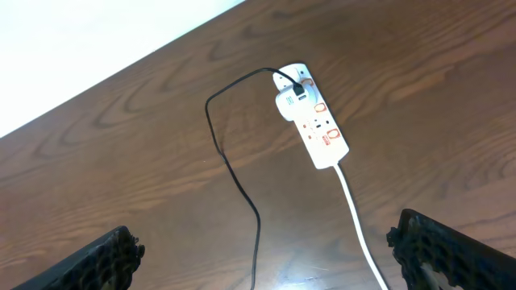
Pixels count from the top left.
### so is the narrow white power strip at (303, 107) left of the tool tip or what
No

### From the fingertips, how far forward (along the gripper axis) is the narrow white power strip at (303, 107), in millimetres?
371

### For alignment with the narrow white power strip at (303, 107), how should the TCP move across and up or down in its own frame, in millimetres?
81 to the right, 61 down

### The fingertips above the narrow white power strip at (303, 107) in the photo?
No

